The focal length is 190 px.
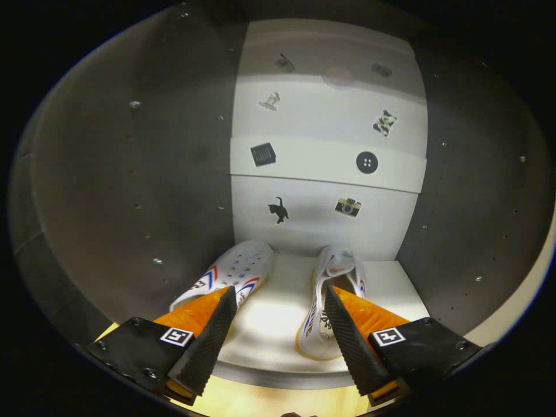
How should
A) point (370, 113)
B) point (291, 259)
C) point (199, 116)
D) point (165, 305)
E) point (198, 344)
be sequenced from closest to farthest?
point (198, 344) → point (165, 305) → point (199, 116) → point (370, 113) → point (291, 259)

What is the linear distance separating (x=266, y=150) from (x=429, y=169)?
292mm

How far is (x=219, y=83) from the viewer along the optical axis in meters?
0.219

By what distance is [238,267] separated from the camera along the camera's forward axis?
26.2 centimetres

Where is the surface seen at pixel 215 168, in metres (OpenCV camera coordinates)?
(-0.095, -0.070, 0.274)

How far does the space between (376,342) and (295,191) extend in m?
0.291

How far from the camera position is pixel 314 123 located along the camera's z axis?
27.8 centimetres

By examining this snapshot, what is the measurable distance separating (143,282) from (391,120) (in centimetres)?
42.7

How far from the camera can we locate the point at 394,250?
0.341 m

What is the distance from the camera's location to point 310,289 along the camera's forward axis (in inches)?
10.67

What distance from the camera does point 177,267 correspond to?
0.191 m

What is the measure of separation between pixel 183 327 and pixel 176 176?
168 millimetres

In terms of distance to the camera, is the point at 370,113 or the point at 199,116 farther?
the point at 370,113

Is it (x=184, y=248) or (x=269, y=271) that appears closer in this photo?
(x=184, y=248)

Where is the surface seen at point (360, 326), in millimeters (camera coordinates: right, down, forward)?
(45, 74, 78)

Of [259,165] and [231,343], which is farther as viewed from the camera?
[259,165]

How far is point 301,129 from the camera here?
28.5 centimetres

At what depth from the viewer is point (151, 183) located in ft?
0.481

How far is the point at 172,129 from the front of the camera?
160 millimetres

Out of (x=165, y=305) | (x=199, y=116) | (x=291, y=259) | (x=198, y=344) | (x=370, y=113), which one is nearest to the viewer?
(x=198, y=344)

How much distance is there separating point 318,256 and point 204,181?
0.848 ft

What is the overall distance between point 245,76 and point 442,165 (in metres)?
0.376

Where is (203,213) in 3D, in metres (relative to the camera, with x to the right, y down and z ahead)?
(-0.105, 0.007, 0.254)
